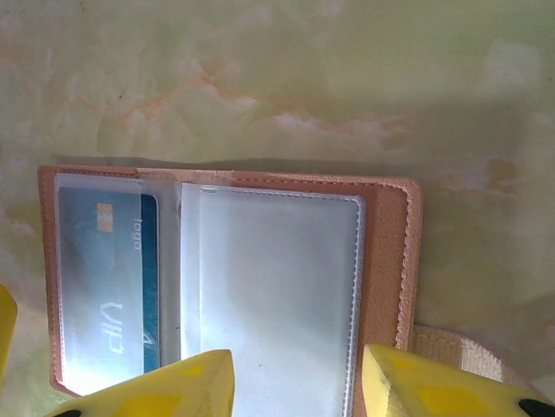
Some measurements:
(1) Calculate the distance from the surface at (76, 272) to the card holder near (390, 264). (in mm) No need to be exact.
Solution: 128 millimetres
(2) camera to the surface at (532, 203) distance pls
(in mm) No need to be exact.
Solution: 91 millimetres
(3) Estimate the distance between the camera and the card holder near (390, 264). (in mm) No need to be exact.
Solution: 108 millimetres
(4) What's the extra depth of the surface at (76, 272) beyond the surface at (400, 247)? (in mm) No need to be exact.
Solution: 52 millimetres
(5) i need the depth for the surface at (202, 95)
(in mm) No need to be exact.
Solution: 134 millimetres
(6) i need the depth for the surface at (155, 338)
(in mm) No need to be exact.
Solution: 143 millimetres
